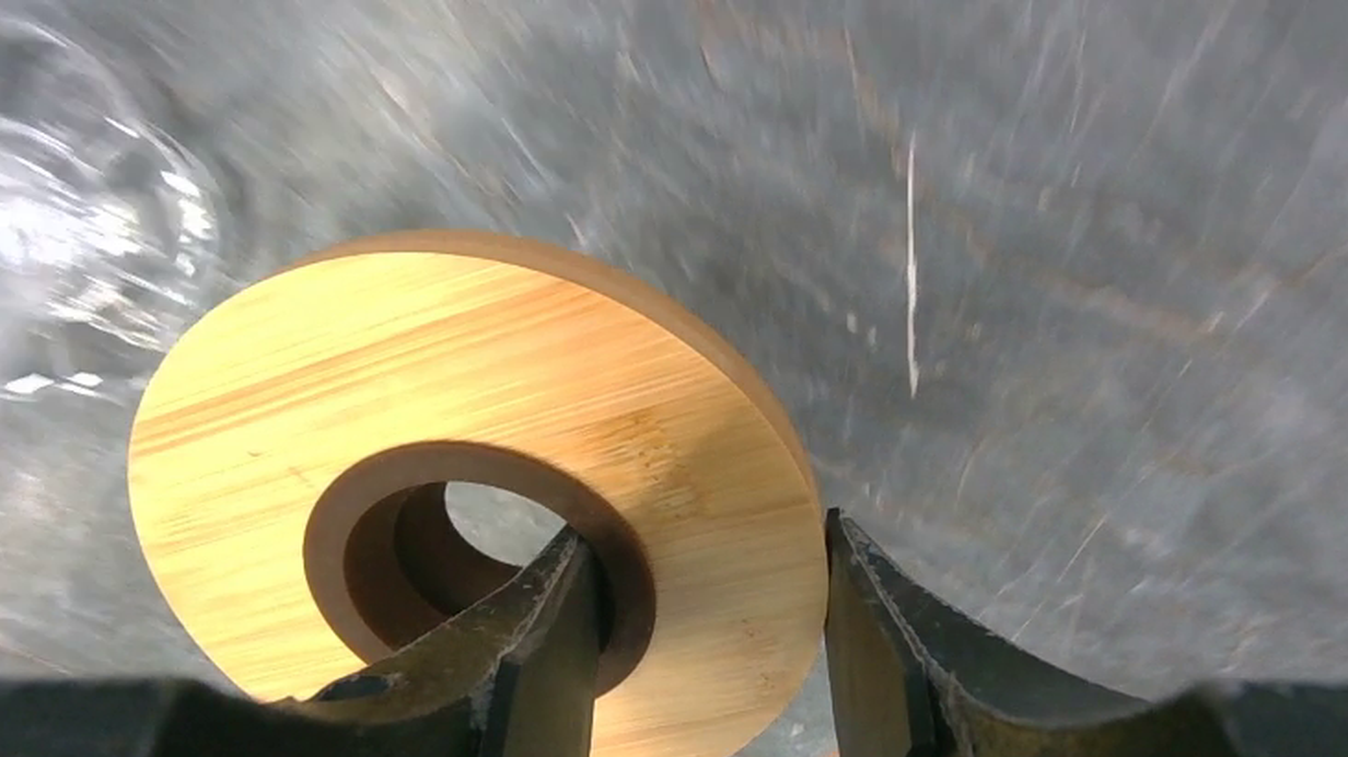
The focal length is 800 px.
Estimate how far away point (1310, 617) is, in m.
0.261
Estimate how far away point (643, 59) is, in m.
0.201
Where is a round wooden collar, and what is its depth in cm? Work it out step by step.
Position in the image: (444, 358)
Endpoints: (146, 393), (824, 599)
Span in the image = √((824 − 146)² + (599 − 393)²) = 709 px
Physical span ≈ 11.2 cm
Distance from the camera = focal length × physical span / span in the image = 800 × 11.2 / 709 = 12.6 cm
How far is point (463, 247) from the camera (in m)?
0.111
